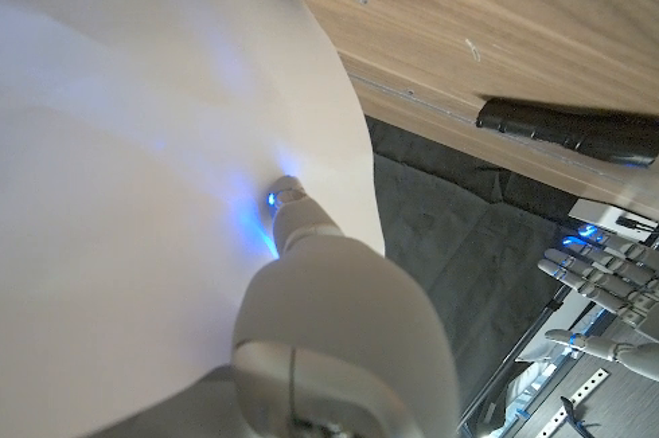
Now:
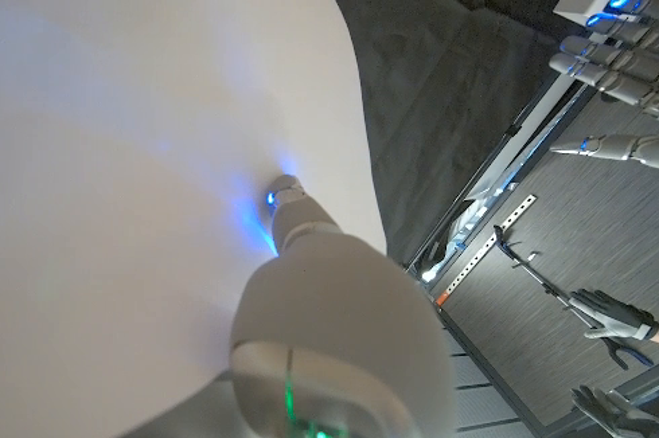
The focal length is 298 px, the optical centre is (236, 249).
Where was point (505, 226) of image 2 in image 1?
[575, 400]
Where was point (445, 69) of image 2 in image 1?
[473, 244]
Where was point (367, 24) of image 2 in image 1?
[398, 204]
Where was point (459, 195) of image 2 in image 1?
[506, 358]
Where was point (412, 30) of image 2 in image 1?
[438, 212]
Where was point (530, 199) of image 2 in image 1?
[601, 374]
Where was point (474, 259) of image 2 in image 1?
[542, 435]
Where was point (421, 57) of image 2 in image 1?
[449, 232]
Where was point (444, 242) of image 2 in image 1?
[502, 405]
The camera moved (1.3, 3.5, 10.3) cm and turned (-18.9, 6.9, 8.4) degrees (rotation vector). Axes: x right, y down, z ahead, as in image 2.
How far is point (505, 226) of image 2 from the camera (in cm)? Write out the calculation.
Same point in image 1: (575, 400)
Lens distortion: small, but non-square pixels can throw off triangulation
Depth by eye ≈ 187.2 cm
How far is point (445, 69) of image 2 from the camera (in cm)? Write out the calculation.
Same point in image 1: (473, 244)
Lens distortion: small, but non-square pixels can throw off triangulation
Depth by eye ≈ 77.4 cm
